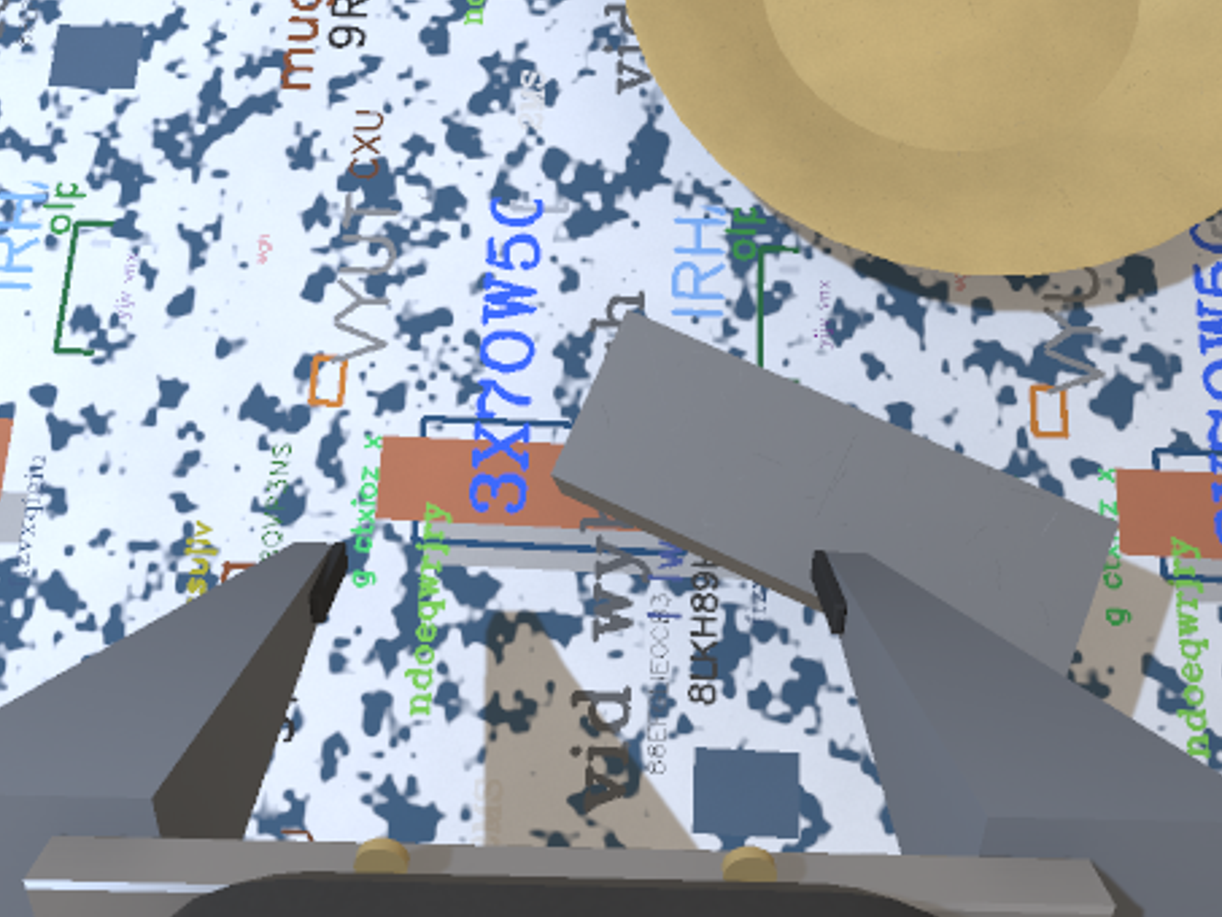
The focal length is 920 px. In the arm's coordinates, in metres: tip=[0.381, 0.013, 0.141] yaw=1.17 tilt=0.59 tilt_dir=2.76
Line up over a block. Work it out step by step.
Block: at (824, 489)
Where the gripper would land: (584, 560)
Offset right in the picture ≈ 0.043 m
Offset up in the picture ≈ 0.013 m
Picture right, in the arm's axes = (cos(yaw), sin(yaw)) = (cos(1.17), sin(1.17)) = (0.390, 0.921)
Picture up, in the arm's axes = (-sin(yaw), cos(yaw)) = (-0.921, 0.390)
Move = offset right · picture right + offset up · picture up = 0.043 · (0.390, 0.921) + 0.013 · (-0.921, 0.390) = (0.005, 0.045) m
Goal = tip + move = (0.381, 0.013) + (0.005, 0.045) = (0.386, 0.058) m
Length of the move = √(0.005² + 0.045²) = 0.045 m
Lined up to begin with (within 0.02 m)? 0.045 ≥ 0.02, so no
